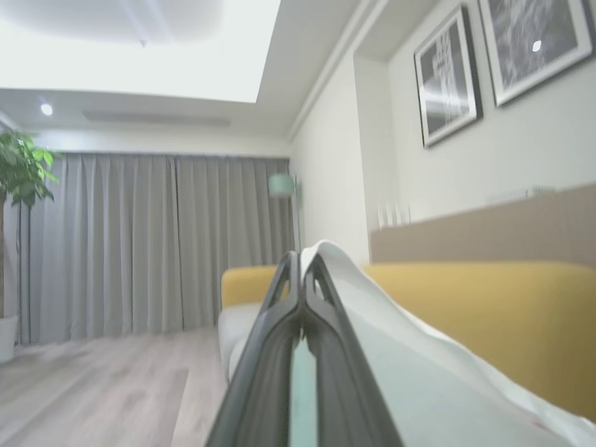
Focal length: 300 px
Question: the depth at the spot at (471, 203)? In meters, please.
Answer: 1.499

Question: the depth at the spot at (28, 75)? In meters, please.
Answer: 2.381

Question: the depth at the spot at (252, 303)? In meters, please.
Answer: 2.633

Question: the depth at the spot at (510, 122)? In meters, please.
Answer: 1.304

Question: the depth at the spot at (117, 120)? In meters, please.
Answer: 3.267

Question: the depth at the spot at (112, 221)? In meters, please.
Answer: 3.296

